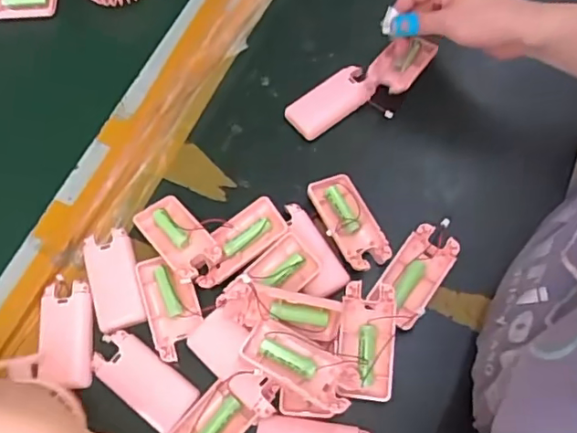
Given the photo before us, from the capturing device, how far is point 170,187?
0.540 m

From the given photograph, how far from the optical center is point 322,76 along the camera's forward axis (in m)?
0.590

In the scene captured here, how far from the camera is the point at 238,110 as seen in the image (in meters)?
0.575

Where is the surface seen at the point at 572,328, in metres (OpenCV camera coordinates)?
(0.145, 0.057, 0.283)

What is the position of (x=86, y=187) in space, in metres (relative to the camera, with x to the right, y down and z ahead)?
(-0.193, -0.027, 0.529)

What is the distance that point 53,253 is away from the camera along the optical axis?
50.5 cm

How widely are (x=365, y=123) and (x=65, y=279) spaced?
325mm

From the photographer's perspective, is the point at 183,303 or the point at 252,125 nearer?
the point at 183,303

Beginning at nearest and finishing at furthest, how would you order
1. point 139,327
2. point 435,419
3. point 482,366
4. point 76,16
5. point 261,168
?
point 482,366, point 435,419, point 139,327, point 261,168, point 76,16

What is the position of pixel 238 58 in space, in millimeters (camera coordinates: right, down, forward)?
(-54, -172, 601)

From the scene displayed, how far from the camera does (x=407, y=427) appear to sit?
44.9cm

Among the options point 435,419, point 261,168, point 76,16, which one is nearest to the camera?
point 435,419

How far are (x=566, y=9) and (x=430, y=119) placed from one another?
0.508 feet

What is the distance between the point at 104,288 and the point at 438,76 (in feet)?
1.279

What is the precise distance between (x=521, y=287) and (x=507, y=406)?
4.61 inches

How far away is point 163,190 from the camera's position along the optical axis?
21.23 inches

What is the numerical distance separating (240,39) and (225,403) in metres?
0.377

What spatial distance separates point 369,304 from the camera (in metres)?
0.476

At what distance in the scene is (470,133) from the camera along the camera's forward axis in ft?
1.841

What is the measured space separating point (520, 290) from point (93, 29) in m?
0.517

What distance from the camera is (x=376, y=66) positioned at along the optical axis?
0.543m

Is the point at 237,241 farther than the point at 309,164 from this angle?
No

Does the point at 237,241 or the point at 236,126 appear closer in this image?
the point at 237,241
